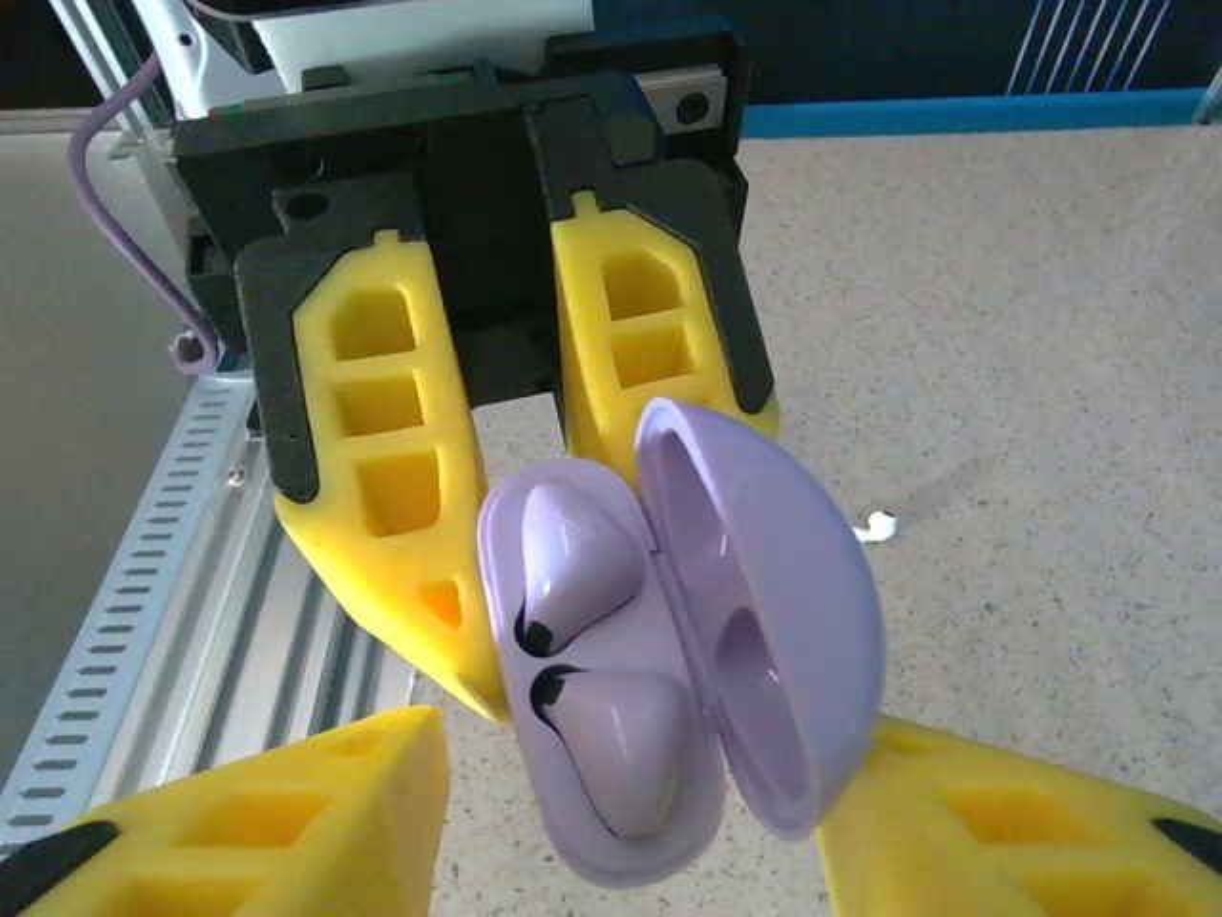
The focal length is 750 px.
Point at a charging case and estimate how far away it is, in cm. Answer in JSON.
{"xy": [753, 610], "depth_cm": 7.6}
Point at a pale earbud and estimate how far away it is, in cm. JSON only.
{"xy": [583, 562], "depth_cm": 8.0}
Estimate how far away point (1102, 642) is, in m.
0.350
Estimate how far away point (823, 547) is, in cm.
7.4
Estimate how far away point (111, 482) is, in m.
0.432
